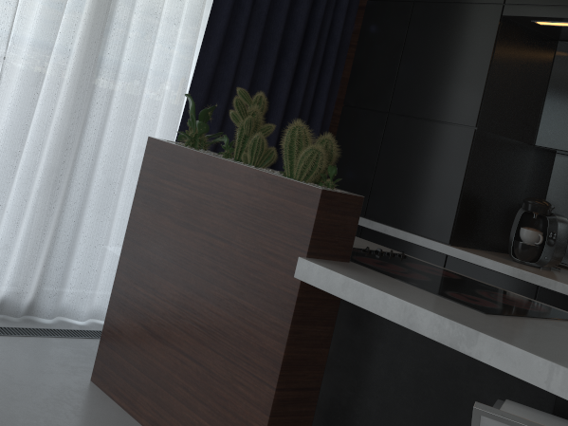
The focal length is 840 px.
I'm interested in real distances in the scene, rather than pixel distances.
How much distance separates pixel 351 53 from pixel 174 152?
1883 mm

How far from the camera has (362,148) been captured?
4.48 meters

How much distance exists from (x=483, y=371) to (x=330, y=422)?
1.88 ft

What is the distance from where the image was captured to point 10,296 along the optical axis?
382cm

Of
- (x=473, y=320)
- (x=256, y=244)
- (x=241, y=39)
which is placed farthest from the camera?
(x=241, y=39)

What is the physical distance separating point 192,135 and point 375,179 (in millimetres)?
1527

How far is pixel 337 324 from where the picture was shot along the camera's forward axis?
259 cm

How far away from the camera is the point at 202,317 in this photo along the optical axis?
2.81 metres

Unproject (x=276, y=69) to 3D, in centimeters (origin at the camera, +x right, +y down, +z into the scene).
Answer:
(-4, -76, 442)

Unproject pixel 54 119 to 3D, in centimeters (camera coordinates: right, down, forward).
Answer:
(-105, -43, 377)

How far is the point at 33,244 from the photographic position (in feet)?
12.5

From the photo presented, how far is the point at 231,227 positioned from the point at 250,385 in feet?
1.63

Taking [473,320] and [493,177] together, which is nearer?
[473,320]

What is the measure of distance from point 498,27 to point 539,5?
0.73ft

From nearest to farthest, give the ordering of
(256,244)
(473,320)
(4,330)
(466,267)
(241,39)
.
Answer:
(473,320), (256,244), (4,330), (466,267), (241,39)

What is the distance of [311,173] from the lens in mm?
2564

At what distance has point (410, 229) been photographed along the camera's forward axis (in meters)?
4.18

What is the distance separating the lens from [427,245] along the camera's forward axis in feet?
13.3

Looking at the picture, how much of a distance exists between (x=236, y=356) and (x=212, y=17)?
6.54 ft

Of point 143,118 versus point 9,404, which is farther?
point 143,118

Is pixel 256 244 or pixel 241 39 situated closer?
pixel 256 244

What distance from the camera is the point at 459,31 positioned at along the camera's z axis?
4061 mm

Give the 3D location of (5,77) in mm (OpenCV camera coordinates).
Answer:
(-1202, -581, 3542)
